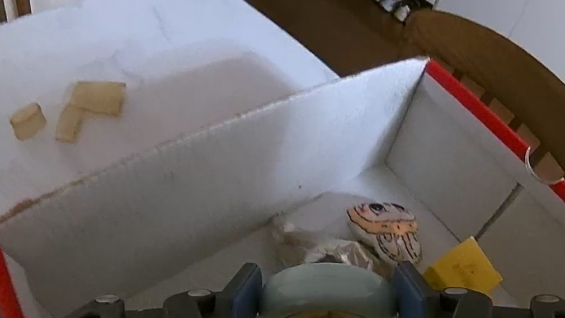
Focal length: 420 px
- Seen from the camera, does the flat cartoon plush have to move closer or farther to get over to the pale green bottle?
- Closer.
- Which way does the flat cartoon plush need to move, left or right, to be horizontally centred in the photo?
- Left.
- In the camera view, which way is the yellow carton at pixel [464, 272] from the pale green bottle: left or right?
- Right.
